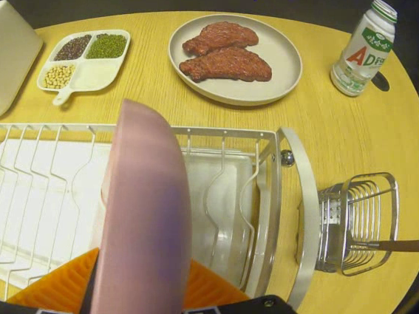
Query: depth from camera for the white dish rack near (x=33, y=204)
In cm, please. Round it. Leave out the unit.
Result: 24
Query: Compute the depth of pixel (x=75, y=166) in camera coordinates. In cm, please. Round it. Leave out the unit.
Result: 26
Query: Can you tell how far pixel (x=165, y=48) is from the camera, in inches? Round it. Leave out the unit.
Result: 14
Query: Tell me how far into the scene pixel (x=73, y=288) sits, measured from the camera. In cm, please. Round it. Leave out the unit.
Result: 8
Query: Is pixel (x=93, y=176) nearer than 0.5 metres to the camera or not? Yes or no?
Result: Yes.
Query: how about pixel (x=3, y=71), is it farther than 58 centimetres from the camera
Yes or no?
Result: No.
